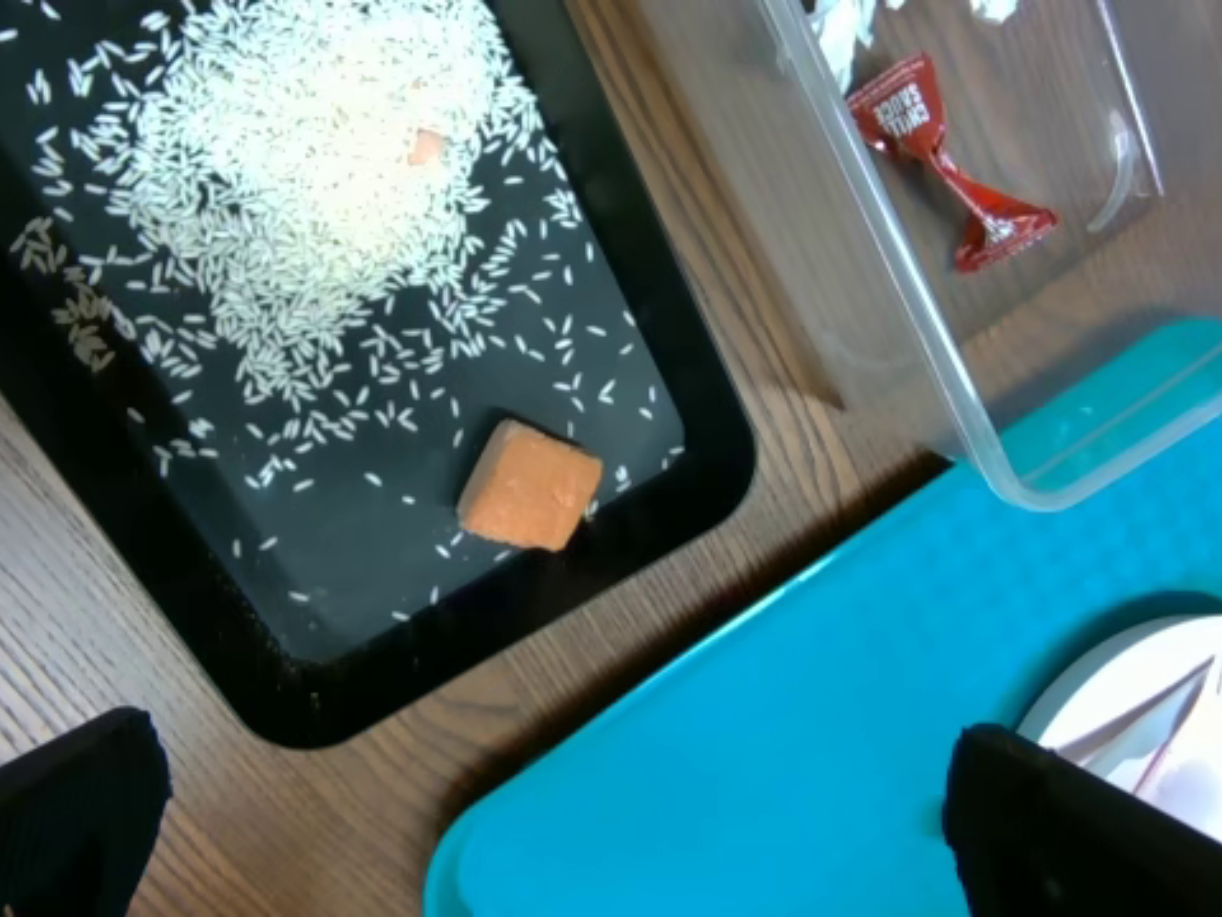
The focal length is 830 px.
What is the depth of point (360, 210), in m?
0.264
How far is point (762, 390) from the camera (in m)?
0.312
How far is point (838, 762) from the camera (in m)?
0.353
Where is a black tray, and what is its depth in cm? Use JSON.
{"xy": [332, 622], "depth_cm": 29.3}
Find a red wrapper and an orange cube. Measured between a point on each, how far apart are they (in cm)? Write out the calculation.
Red wrapper: at (897, 105), depth ≈ 27.8 cm
Orange cube: at (535, 480), depth ≈ 27.3 cm
Difference in the image plane ≈ 17.6 cm
Depth difference = 27.8 − 27.3 = 0.5 cm
Distance = √(difference in the image plane² + depth difference²) = √(17.6² + 0.5²) = 17.6 cm
